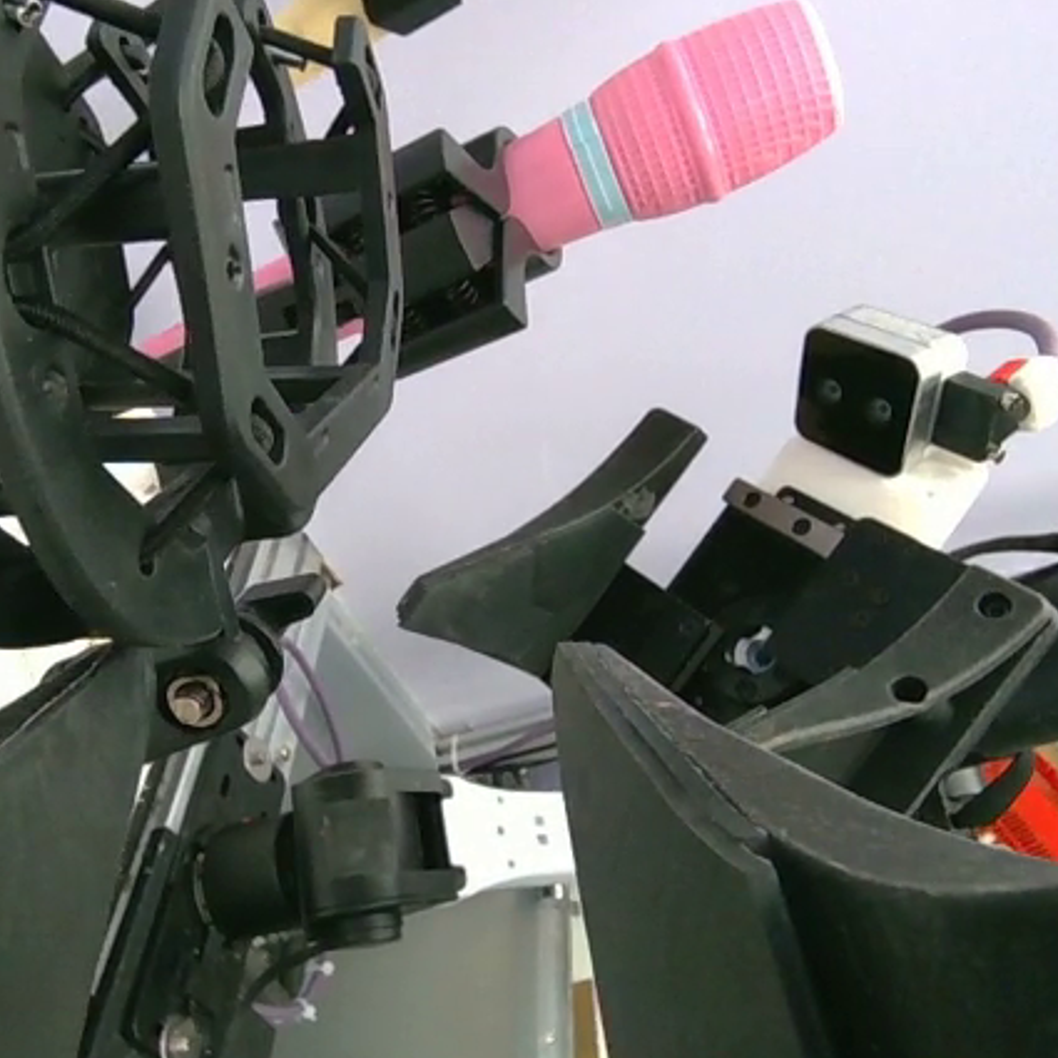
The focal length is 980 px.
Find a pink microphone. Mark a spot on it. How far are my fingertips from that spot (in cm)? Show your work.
Where the fingertips would meet: pixel (358, 668), depth ≈ 14.9 cm
Pink microphone: pixel (738, 95), depth ≈ 25.3 cm
Ahead = object depth - fingertip depth = 25.3 - 14.9 = 10.4 cm
Right of the fingertips ≈ 9.5 cm
Down from the fingertips ≈ -13.6 cm
Straight-line distance = √(ahead² + right² + down²) = √(10.4² + 9.5² + (-13.6)²) = 19.6 cm
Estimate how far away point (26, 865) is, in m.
0.10
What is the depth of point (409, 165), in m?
0.23
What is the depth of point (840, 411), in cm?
30.5
